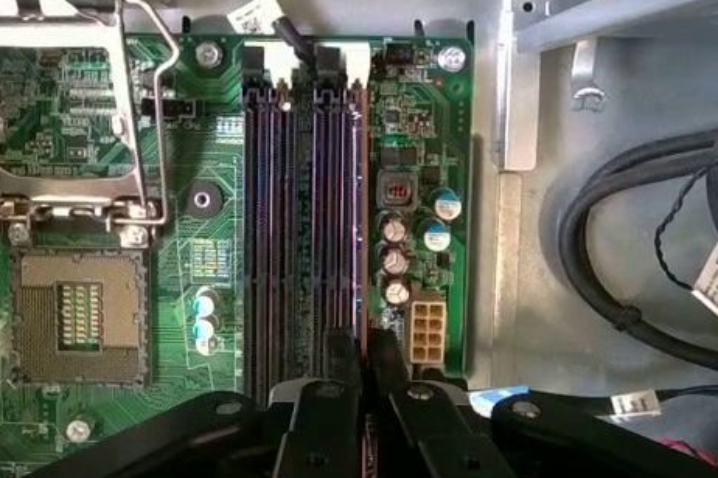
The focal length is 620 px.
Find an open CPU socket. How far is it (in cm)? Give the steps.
Location: (78, 314)
Edges: (14, 316), (145, 316)
Span in the image = 145 − 14 = 131 px
Physical span ≈ 4.0 cm
Distance from the camera = focal length × physical span / span in the image = 620 × 4.0 / 131 = 18.9 cm
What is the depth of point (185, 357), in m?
0.19
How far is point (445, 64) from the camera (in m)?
0.18
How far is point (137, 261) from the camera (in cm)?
18.4
